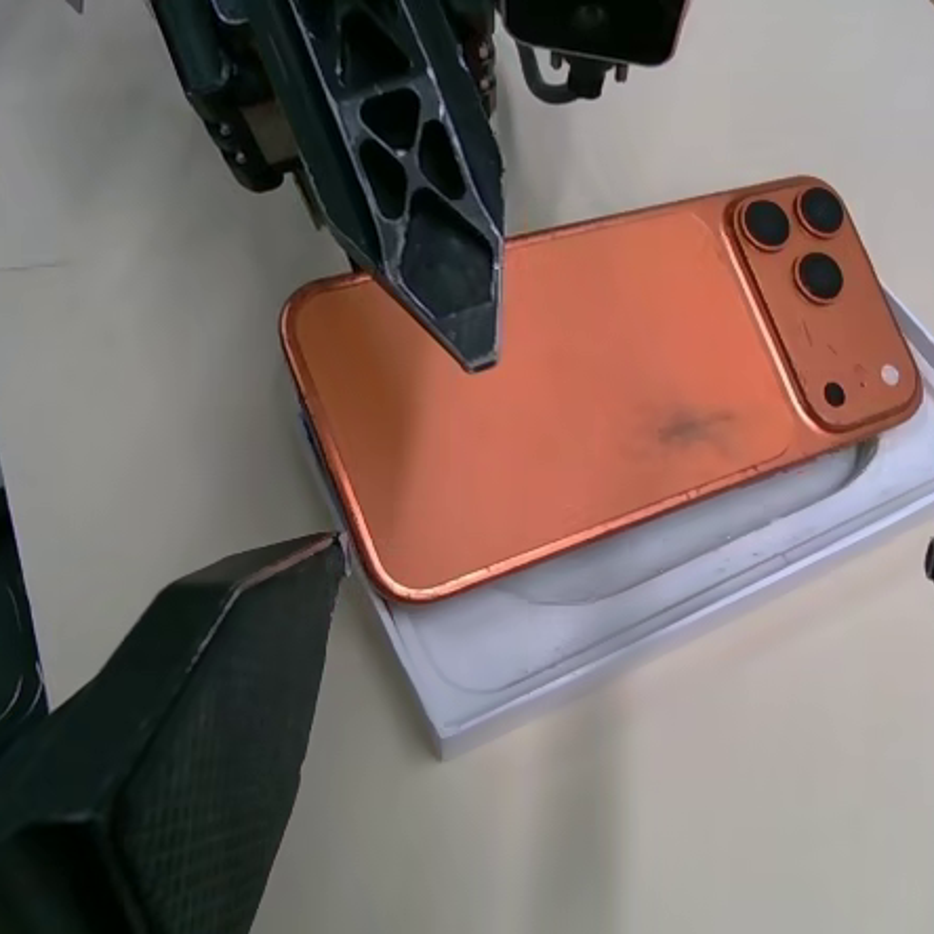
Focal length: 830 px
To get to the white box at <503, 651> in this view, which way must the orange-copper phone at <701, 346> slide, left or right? left
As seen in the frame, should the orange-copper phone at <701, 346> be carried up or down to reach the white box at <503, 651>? down
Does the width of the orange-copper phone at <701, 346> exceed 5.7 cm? yep
